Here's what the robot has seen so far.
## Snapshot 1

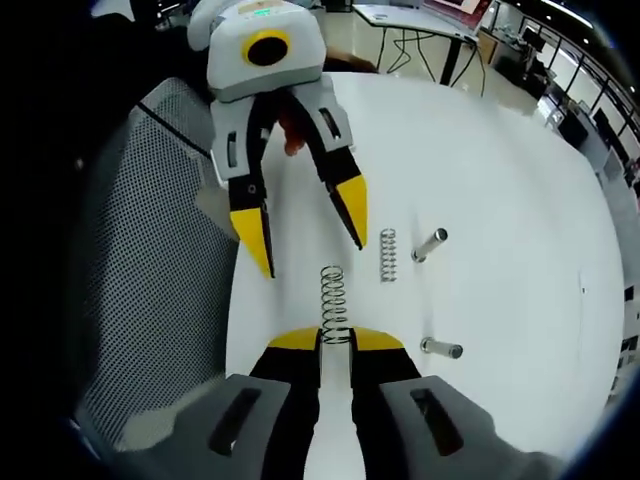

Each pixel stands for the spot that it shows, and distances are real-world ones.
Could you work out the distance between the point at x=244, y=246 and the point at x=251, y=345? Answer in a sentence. The real-world distance between the point at x=244, y=246 and the point at x=251, y=345 is approximately 10.9 cm.
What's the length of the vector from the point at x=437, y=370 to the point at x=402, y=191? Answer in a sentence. From the point at x=437, y=370 to the point at x=402, y=191 it is 20.7 cm.
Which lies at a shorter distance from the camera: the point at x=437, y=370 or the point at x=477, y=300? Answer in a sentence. Of the point at x=437, y=370 and the point at x=477, y=300, the camera is closer to the point at x=437, y=370.
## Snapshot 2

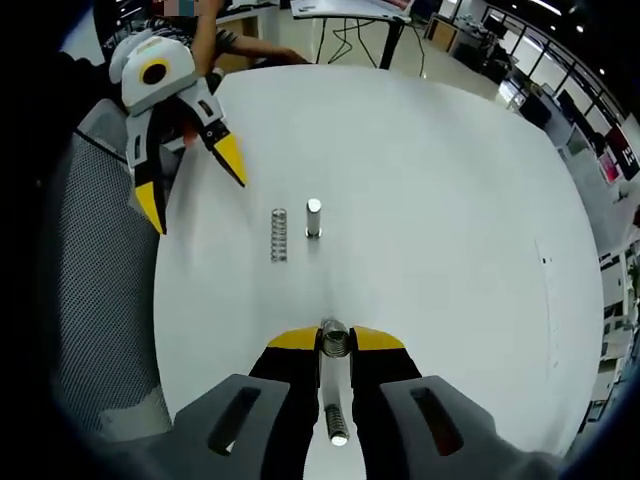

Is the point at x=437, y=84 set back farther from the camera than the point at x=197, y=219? Yep
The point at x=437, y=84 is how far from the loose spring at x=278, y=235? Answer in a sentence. From the loose spring at x=278, y=235 to the point at x=437, y=84 it is 55.3 cm.
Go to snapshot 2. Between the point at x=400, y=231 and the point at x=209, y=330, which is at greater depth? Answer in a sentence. Given the point at x=400, y=231 and the point at x=209, y=330, the farther one from the lens is the point at x=400, y=231.
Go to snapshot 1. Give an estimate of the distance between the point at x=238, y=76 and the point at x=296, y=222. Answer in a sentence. In the real scene, the point at x=238, y=76 and the point at x=296, y=222 are separated by 16.4 cm, point to point.
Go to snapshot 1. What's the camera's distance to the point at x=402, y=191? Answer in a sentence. The distance between the lens and the point at x=402, y=191 is 24.2 cm.
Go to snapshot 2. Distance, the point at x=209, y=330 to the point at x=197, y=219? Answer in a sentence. The distance separating the point at x=209, y=330 and the point at x=197, y=219 is roughly 12.6 cm.
